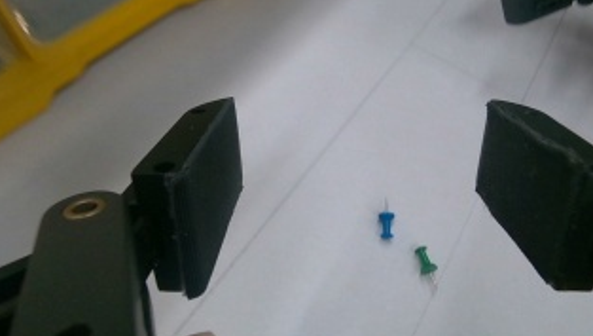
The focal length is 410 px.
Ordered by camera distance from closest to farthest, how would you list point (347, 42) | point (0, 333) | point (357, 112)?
point (0, 333), point (357, 112), point (347, 42)

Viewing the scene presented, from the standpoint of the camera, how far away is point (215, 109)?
4.12 inches

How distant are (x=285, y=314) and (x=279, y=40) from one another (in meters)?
0.19

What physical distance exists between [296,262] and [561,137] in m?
0.15

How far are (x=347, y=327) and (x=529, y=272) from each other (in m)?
0.11

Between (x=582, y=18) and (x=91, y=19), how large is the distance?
394 mm

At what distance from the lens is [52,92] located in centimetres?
24.6

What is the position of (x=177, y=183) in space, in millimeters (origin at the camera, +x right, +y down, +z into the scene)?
(-22, 3, 78)

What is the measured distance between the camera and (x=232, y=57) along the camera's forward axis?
28.2cm

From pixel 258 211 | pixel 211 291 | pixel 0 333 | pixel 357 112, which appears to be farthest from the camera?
pixel 357 112

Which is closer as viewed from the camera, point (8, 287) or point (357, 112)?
point (8, 287)

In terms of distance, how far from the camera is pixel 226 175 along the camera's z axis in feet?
0.34

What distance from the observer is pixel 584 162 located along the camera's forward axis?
0.07m

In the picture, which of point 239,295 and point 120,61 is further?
point 120,61

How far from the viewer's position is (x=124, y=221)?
0.244 feet

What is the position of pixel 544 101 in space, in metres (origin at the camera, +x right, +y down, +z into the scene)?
(0.184, -0.049, 0.288)

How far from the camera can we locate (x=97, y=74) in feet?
0.87

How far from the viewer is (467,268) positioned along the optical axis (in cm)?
21.4

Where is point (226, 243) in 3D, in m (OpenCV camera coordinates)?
(-0.035, 0.038, 0.213)

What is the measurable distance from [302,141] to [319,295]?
9.3 centimetres

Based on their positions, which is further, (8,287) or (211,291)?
(211,291)

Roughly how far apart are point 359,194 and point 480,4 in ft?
0.75

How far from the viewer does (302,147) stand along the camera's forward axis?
0.25 meters
